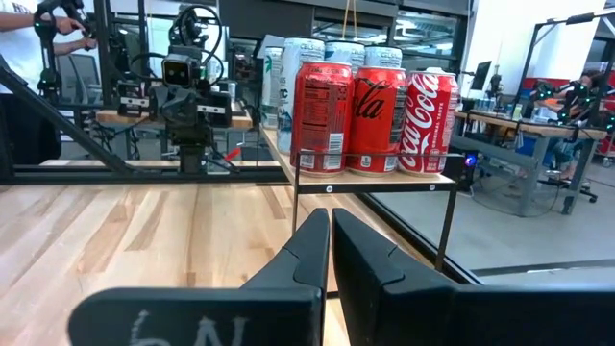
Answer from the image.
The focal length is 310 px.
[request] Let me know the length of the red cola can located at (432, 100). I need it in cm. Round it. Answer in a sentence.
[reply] Judging from the image, the red cola can located at (432, 100) is about 13 centimeters long.
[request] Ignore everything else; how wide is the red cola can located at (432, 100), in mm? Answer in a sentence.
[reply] In reality, the red cola can located at (432, 100) is 57 millimeters wide.
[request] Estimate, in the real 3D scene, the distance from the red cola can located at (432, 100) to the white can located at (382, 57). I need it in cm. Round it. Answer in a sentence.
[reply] Measured in 3D, the distance from the red cola can located at (432, 100) to the white can located at (382, 57) is 11 centimeters.
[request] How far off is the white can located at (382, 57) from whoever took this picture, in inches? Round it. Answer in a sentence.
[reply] Relative to the camera, the white can located at (382, 57) sits at a depth of 17 inches.
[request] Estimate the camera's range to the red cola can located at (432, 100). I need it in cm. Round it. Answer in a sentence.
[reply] From the lens, the red cola can located at (432, 100) is about 37 centimeters away.
